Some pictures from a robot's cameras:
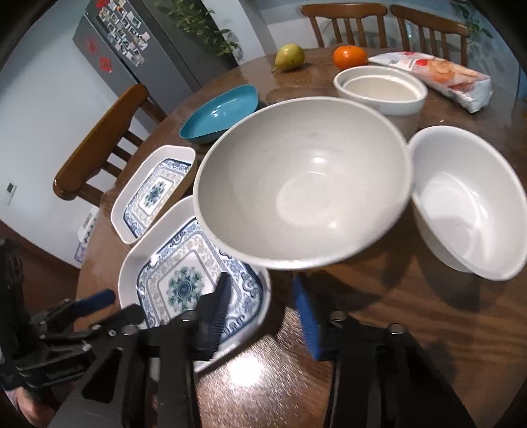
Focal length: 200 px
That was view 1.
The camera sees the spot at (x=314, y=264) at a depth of 3 inches.
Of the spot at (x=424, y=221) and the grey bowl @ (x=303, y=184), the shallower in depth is the spot at (x=424, y=221).
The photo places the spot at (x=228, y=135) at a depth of 6 inches.
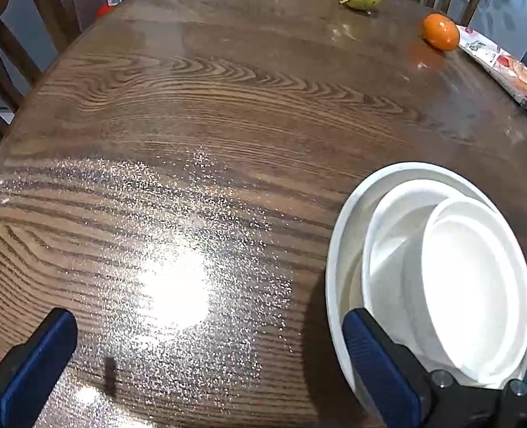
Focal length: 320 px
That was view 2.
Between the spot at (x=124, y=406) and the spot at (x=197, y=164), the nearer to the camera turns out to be the spot at (x=124, y=406).
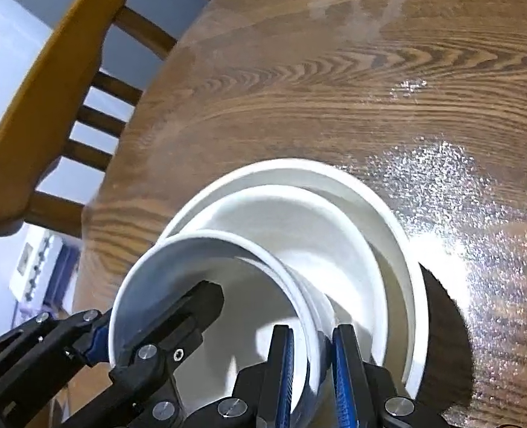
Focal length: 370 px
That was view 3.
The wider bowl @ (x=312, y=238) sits 6 inches from the camera.
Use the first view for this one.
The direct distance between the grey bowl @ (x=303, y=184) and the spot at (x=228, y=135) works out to 3 inches.
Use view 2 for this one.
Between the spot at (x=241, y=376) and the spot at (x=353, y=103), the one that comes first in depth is the spot at (x=241, y=376).
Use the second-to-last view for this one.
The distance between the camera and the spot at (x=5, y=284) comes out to 6 inches.
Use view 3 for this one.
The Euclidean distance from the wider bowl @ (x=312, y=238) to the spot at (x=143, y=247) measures 8 inches.
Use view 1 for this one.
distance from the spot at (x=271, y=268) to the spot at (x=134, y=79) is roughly 61 inches
